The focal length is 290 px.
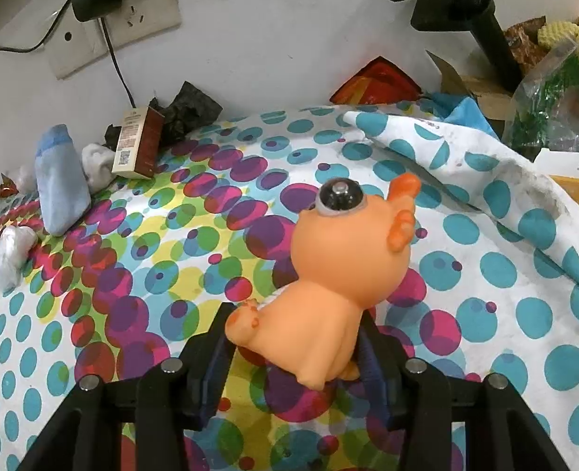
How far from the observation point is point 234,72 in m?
0.25

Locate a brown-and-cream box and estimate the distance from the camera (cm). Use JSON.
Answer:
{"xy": [138, 142], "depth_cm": 21.2}

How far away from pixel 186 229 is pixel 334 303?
0.428ft

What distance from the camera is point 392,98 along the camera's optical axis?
0.850 feet

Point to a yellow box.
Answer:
(578, 185)

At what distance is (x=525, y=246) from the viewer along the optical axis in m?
0.13

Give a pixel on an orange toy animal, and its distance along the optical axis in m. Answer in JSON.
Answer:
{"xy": [334, 279], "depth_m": 0.089}

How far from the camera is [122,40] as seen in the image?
8.02 inches

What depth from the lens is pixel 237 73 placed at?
0.826 ft

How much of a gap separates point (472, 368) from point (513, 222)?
8.6cm

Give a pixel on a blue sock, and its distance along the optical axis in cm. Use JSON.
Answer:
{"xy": [58, 185], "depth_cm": 19.2}

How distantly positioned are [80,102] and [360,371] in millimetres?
379

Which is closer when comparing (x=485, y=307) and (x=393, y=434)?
(x=393, y=434)

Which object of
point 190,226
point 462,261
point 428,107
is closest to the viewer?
point 462,261

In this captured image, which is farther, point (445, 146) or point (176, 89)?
point (176, 89)

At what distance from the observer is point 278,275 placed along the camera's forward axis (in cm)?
15.2

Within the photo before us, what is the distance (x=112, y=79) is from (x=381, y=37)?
28.5 cm

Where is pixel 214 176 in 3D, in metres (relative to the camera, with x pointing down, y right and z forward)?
(-0.047, -0.060, 0.222)

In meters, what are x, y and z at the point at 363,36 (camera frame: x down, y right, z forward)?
(-0.191, 0.071, 0.222)

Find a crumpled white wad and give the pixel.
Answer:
[7,253]

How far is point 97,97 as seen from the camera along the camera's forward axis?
0.25 meters

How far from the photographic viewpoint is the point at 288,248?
0.16 metres
